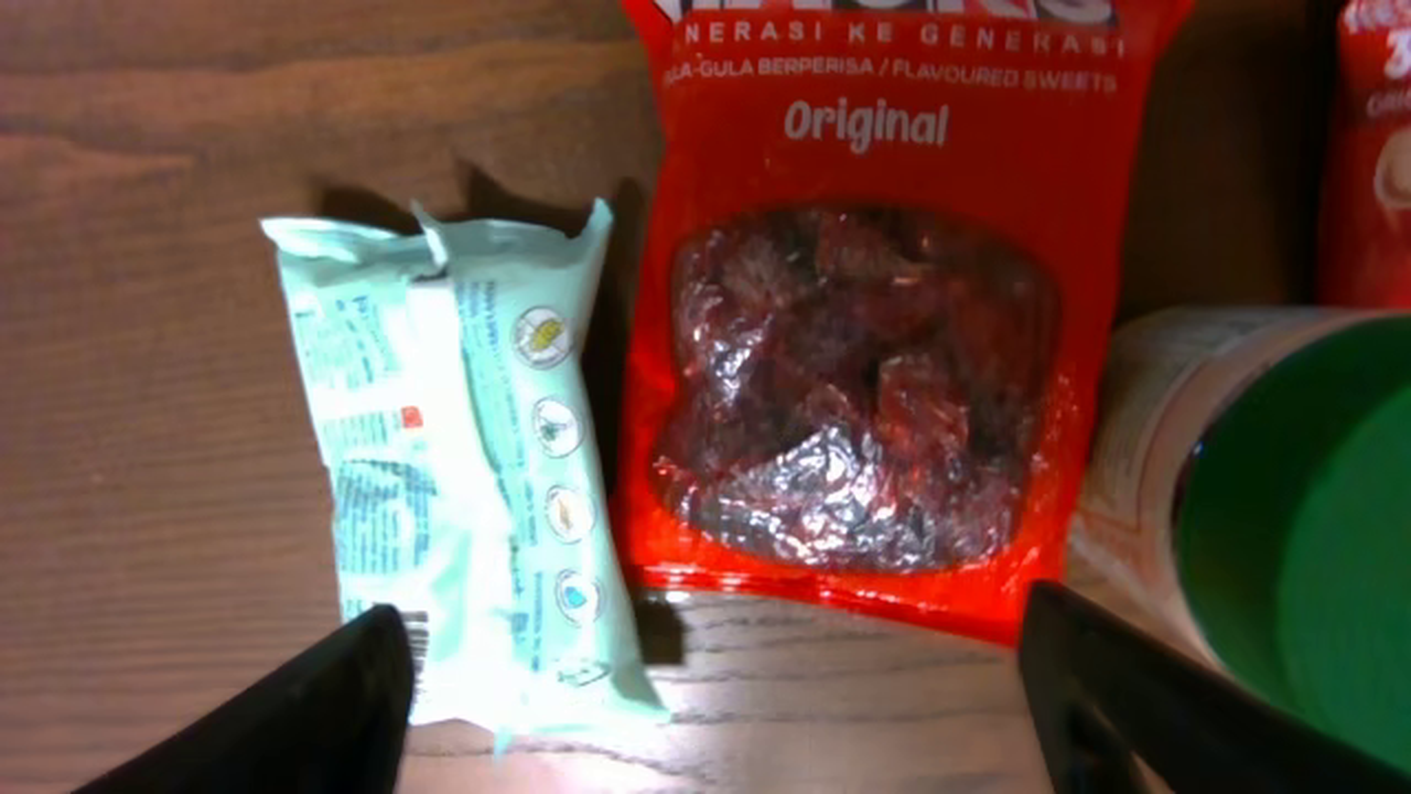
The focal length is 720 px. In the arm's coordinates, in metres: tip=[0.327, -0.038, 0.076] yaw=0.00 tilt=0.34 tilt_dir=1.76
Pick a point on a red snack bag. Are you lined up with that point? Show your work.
Red snack bag: pixel (878, 267)
Where the gripper would land: (718, 529)
Offset right in the image ≈ 0.030 m
Offset up in the image ≈ 0.055 m
Image right, in the arm's axes = (cos(yaw), sin(yaw)) = (cos(0.00), sin(0.00)) = (1.000, 0.000)
Image up, in the arm's axes = (-sin(yaw), cos(yaw)) = (0.000, 1.000)
Move = offset right * image right + offset up * image up = 0.030 * (1.000, 0.000) + 0.055 * (0.000, 1.000) = (0.030, 0.055) m
New position = tip + move = (0.327, -0.038) + (0.030, 0.055) = (0.357, 0.017) m
Length of the move = sqrt(0.030^2 + 0.055^2) = 0.063 m
Lined up (within 0.02 m)? 0.063 >= 0.02, so no
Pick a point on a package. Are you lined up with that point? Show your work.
Package: pixel (437, 316)
Where the gripper would land: (718, 529)
Offset right in the image ≈ -0.060 m
Offset up in the image ≈ 0.046 m
Image right, in the arm's axes = (cos(yaw), sin(yaw)) = (cos(0.00), sin(0.00)) = (1.000, 0.000)
Image up, in the arm's axes = (-sin(yaw), cos(yaw)) = (0.000, 1.000)
Move = offset right * image right + offset up * image up = -0.060 * (1.000, 0.000) + 0.046 * (0.000, 1.000) = (-0.060, 0.046) m
New position = tip + move = (0.327, -0.038) + (-0.060, 0.046) = (0.267, 0.008) m
Length of the move = sqrt((-0.060)^2 + 0.046^2) = 0.076 m
Lined up (within 0.02 m)? 0.076 >= 0.02, so no
